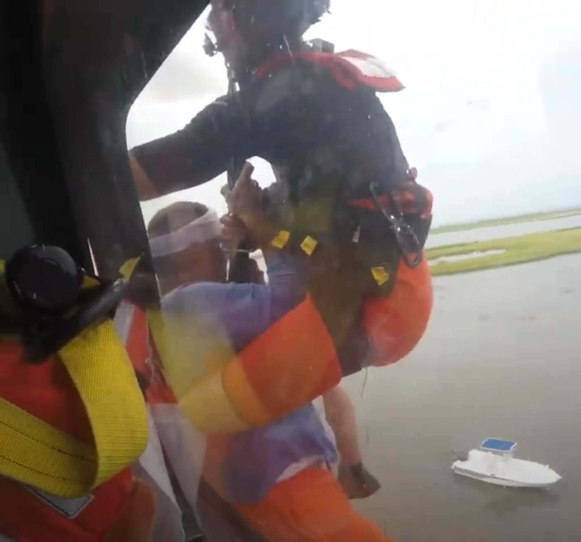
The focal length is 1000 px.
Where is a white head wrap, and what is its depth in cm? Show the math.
Pixel: (187, 236)
Edge pixels: (151, 251), (219, 221)
Apparent size = √((219 − 151)² + (251 − 221)²) = 74 px
True size ≈ 19.0 cm
Depth = focal length × true size ÷ apparent size = 1000 × 19.0 ÷ 74 = 256.8 cm
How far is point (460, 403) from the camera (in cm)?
248.4
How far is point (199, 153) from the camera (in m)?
2.43
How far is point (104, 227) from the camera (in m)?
2.72
